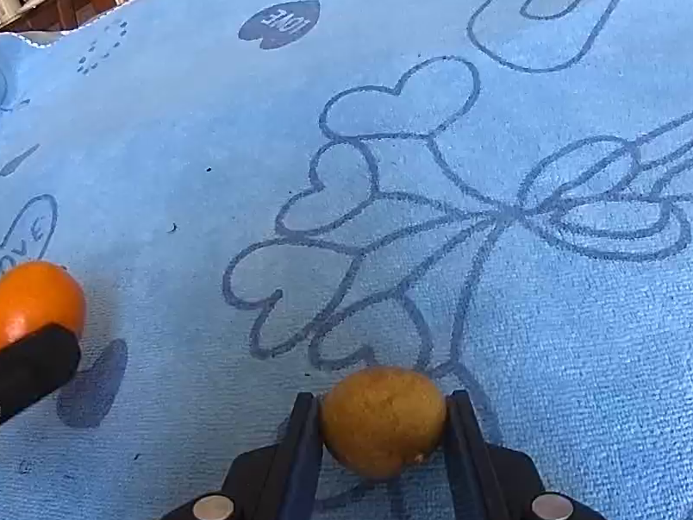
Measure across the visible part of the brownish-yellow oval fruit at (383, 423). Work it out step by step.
Physical size ≈ 2.6 cm
Edges: (383, 366), (383, 479)
Size in the image = 479 - 366 = 113 px
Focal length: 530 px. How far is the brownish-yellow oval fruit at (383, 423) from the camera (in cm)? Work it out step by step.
Distance = focal length * physical size / size in the image = 530 * 2.6 / 113 = 12.2 cm
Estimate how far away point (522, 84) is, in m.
0.225
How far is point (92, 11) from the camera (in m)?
1.698
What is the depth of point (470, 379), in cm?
14.1
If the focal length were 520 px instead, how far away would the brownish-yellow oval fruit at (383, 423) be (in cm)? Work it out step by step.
Distance = focal length * physical size / size in the image = 520 * 2.6 / 113 = 12.0 cm
